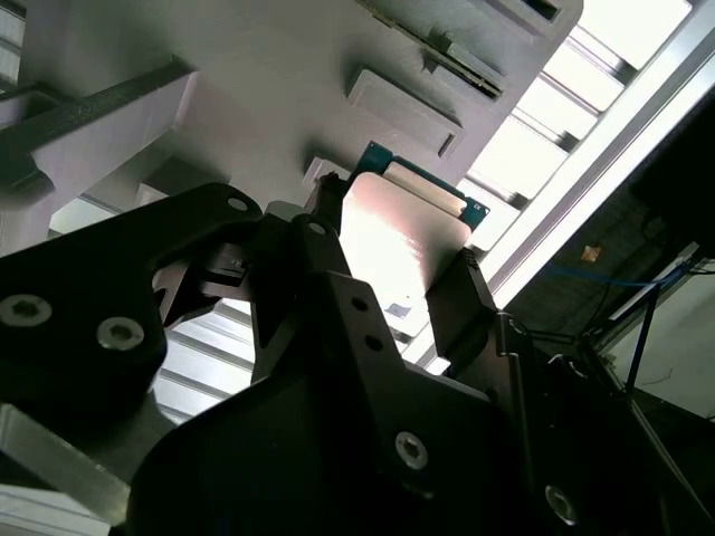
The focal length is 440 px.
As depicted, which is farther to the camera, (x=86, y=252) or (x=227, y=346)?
(x=227, y=346)

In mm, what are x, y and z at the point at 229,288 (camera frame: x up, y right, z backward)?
(-6, -31, -110)

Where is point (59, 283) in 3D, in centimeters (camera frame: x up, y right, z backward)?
(-0.3, -4.6, -6.8)

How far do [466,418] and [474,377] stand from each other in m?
0.031

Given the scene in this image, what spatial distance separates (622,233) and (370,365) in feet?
4.263

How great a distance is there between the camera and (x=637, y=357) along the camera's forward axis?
41.62 inches

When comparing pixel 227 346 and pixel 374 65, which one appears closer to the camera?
pixel 374 65

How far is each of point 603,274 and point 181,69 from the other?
1.292 meters

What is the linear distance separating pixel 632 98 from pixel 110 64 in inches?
10.11

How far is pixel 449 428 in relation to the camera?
0.075 metres

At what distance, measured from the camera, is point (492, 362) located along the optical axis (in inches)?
4.20

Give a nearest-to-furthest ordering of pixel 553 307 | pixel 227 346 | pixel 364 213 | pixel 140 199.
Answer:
pixel 364 213 → pixel 140 199 → pixel 227 346 → pixel 553 307

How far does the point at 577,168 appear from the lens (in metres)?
0.239

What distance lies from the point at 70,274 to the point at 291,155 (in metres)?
0.172

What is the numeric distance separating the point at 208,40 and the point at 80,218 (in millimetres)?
134

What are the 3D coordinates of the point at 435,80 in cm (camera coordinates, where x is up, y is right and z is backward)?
(8.8, 3.8, -21.1)

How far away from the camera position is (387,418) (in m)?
0.066

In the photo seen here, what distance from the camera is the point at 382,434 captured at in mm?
62

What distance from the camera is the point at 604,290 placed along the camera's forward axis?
126.0 cm

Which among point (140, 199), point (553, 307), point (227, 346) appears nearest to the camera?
point (140, 199)

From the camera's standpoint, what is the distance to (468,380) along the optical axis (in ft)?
0.365

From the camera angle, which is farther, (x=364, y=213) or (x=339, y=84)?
(x=339, y=84)

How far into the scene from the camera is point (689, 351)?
1225 mm
